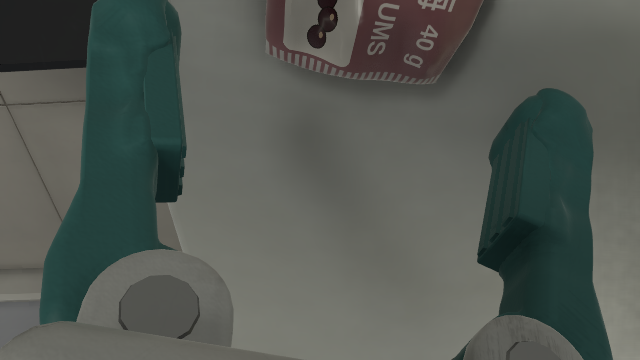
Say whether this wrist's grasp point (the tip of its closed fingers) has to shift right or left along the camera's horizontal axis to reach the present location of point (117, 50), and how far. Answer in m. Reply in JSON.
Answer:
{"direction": "left", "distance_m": 0.042}

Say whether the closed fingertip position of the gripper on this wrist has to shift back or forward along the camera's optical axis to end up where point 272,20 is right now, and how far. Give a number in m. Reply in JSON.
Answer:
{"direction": "forward", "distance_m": 0.036}

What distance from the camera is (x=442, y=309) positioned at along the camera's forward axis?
25.7 centimetres

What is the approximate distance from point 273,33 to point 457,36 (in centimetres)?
5.3

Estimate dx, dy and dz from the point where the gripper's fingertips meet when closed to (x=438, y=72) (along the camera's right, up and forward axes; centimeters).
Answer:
(3.0, 1.0, 4.6)

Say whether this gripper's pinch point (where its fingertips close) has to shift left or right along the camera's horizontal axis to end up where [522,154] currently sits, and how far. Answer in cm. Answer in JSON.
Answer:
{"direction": "right", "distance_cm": 3.3}

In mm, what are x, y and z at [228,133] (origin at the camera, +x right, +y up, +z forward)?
(-33, 17, 198)

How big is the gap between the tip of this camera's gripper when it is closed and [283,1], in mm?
42

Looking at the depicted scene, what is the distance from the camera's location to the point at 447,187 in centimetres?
21.2

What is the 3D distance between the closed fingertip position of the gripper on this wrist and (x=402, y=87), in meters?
0.069

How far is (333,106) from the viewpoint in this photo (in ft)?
0.626

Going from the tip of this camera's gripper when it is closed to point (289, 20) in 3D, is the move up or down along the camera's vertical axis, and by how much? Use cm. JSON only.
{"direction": "up", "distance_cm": 2.2}

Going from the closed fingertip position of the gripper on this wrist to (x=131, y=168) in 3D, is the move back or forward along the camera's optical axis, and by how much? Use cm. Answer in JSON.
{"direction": "back", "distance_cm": 4.0}

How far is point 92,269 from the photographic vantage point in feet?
0.225

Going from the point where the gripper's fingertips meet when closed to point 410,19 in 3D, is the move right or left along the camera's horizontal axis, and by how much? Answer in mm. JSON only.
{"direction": "right", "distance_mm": 19}

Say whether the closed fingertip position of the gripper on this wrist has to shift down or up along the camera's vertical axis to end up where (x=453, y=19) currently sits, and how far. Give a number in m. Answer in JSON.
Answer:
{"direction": "up", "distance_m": 0.022}

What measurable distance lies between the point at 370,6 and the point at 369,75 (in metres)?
0.023

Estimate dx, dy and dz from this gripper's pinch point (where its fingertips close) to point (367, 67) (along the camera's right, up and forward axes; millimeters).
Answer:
(8, 11, 41)

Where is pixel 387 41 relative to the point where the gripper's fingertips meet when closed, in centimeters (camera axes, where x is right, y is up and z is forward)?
(1.3, 1.7, 3.6)

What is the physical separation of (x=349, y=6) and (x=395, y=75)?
27 millimetres
